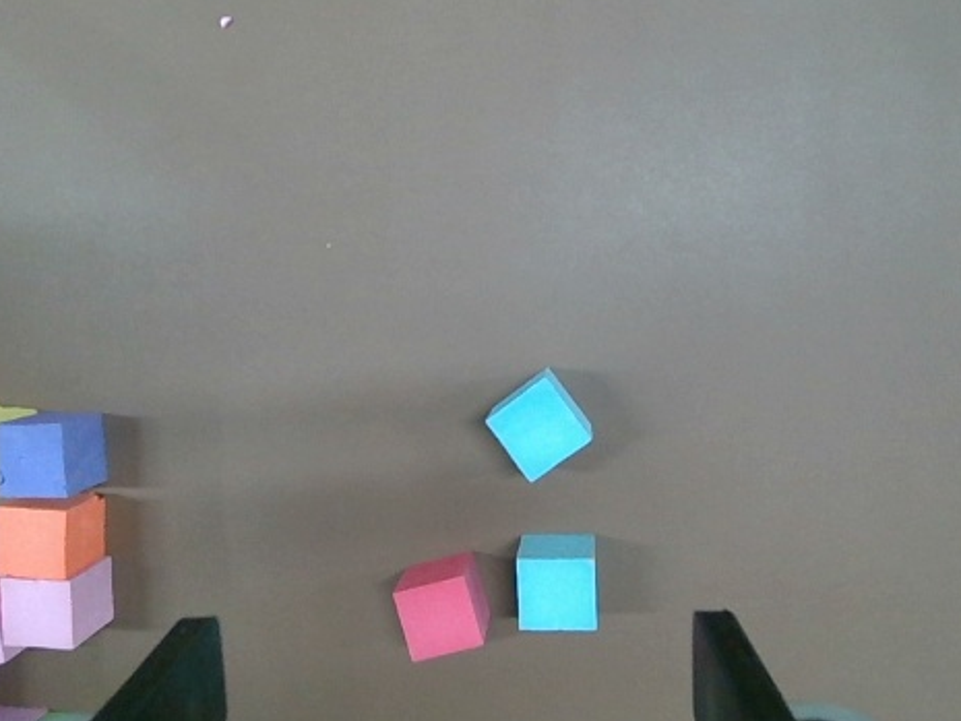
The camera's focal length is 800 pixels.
Hit the purple block at (46, 614) sideways toward the nearest side edge of the frame. Which way is that, right or left?
Answer: left
On a slide of this picture viewed from its printed side, which way from the purple block at (46, 614) is the light blue cube at (542, 428), left or right?
Answer: right
If you slide a sheet of paper up over the printed photo from its bottom edge, which of the purple block at (46, 614) or the light blue cube at (542, 428) gets hidden first?
Answer: the purple block
Measuring distance in pixels from the image's bottom edge, which of the purple block at (46, 614) or the light blue cube at (542, 428) is farther?
Answer: the light blue cube
